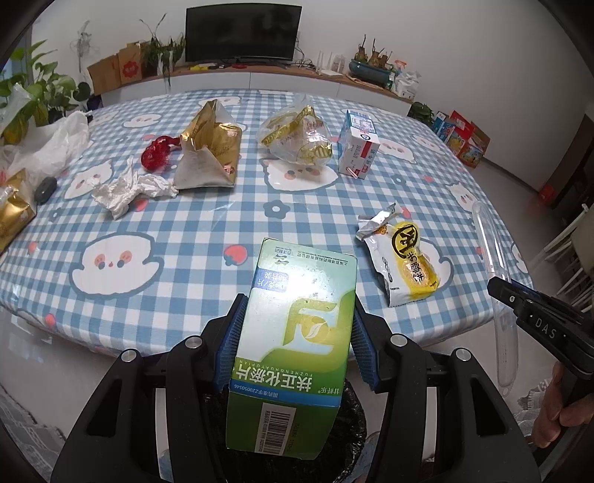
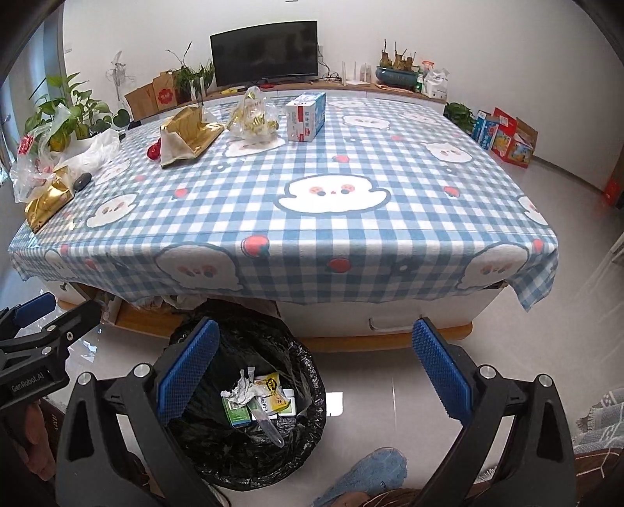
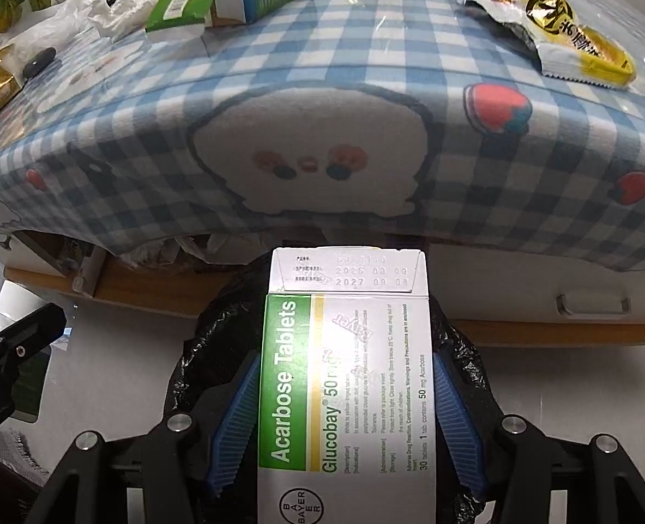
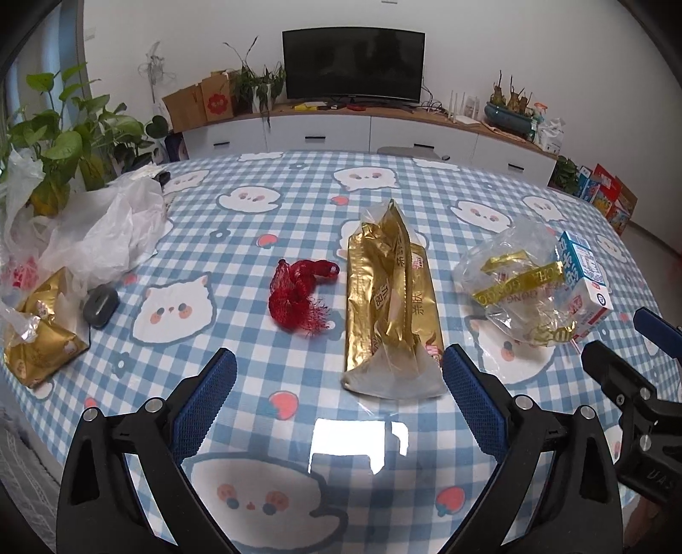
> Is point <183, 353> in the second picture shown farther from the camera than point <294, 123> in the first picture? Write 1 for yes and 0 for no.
0
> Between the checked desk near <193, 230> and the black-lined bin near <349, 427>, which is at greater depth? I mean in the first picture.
the black-lined bin
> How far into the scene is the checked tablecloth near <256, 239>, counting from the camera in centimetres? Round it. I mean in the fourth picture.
29 cm
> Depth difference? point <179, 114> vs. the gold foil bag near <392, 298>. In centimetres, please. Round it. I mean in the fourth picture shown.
91 cm
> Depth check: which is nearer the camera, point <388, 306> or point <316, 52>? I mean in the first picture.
point <388, 306>
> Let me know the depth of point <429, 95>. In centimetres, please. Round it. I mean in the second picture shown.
124 cm
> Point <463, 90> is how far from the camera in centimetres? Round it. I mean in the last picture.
107 cm
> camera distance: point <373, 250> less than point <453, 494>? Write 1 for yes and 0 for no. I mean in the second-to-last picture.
1
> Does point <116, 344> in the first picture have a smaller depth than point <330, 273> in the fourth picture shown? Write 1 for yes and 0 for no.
1
